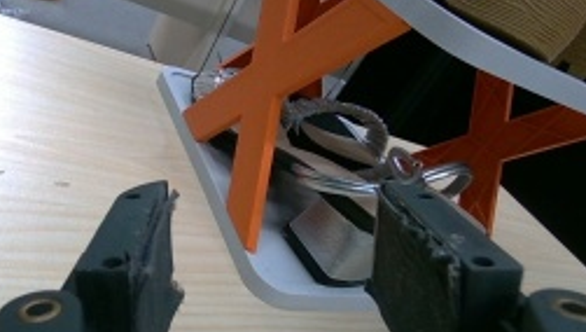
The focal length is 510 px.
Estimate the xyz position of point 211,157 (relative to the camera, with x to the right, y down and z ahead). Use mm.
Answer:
(-59, -6, 359)

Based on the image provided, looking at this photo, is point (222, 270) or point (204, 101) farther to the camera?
point (204, 101)

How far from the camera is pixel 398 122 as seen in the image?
157.1cm

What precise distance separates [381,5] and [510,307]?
196 mm

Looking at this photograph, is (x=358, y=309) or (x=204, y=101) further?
(x=204, y=101)

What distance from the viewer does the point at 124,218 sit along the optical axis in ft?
0.273

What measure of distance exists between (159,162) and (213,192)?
4.4 cm

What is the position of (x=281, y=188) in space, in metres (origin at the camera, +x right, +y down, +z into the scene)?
(-0.010, 0.017, 0.385)

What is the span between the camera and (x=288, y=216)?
0.356m

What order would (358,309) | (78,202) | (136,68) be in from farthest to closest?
(136,68) > (358,309) > (78,202)

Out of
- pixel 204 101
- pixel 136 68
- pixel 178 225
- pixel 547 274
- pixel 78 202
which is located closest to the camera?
pixel 78 202

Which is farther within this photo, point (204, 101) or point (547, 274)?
point (547, 274)

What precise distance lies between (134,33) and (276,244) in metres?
2.059

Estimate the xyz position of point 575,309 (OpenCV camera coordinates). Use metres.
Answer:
(0.036, 0.019, 0.069)

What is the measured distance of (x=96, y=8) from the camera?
216.3 centimetres

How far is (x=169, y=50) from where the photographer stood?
1.934m

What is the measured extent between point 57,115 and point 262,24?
14.6cm

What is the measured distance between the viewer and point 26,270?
213 millimetres

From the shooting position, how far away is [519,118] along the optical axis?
0.432 m

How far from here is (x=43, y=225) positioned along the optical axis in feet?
0.781

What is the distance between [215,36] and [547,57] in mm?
1529

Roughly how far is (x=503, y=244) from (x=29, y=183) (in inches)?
19.00

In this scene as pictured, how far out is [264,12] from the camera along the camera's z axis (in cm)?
32.0
